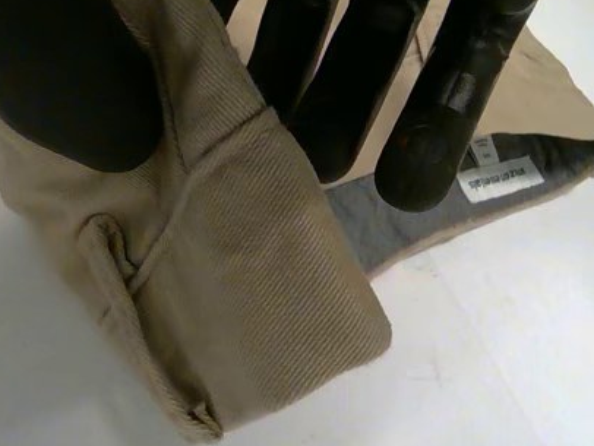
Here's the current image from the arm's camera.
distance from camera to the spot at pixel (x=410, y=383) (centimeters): 22.1
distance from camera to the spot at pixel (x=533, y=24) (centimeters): 41.9
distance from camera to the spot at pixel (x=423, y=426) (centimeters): 21.6
